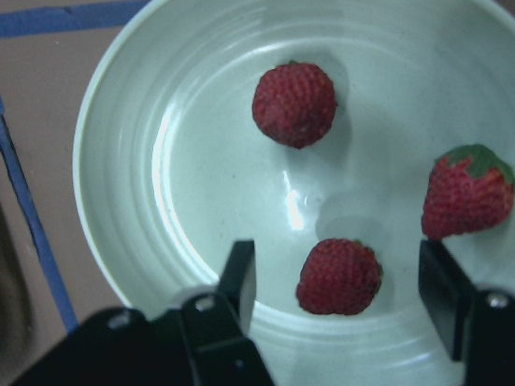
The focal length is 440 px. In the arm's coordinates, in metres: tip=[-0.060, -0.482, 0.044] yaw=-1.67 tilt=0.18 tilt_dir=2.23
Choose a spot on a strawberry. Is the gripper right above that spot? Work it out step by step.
Strawberry: at (470, 196)
Spot straight below the gripper: (344, 223)
Gap right in the image ≈ 0.045 m
Gap up in the image ≈ 0.027 m
Image right, in the arm's axes = (cos(yaw), sin(yaw)) = (cos(-1.67), sin(-1.67)) = (-0.099, -0.995)
Image up, in the arm's axes = (-sin(yaw), cos(yaw)) = (0.995, -0.099)
Move = gap right × image right + gap up × image up = 0.045 × (-0.099, -0.995) + 0.027 × (0.995, -0.099) = (0.022, -0.047) m
Target = tip + move = (-0.060, -0.482) + (0.022, -0.047) = (-0.038, -0.529) m
Distance to move = √(0.022² + (-0.047)²) = 0.052 m
Lined up (within 0.02 m)? 0.052 ≥ 0.02, so no
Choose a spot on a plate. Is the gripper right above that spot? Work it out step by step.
Plate: at (435, 70)
Spot straight below the gripper: (344, 223)
Gap right in the image ≈ 0.031 m
Gap up in the image ≈ 0.067 m
Image right, in the arm's axes = (cos(yaw), sin(yaw)) = (cos(-1.67), sin(-1.67)) = (-0.099, -0.995)
Image up, in the arm's axes = (-sin(yaw), cos(yaw)) = (0.995, -0.099)
Move = gap right × image right + gap up × image up = 0.031 × (-0.099, -0.995) + 0.067 × (0.995, -0.099) = (0.064, -0.037) m
Target = tip + move = (-0.060, -0.482) + (0.064, -0.037) = (0.004, -0.519) m
Distance to move = √(0.064² + (-0.037)²) = 0.074 m
Lined up (within 0.02 m)? 0.074 ≥ 0.02, so no
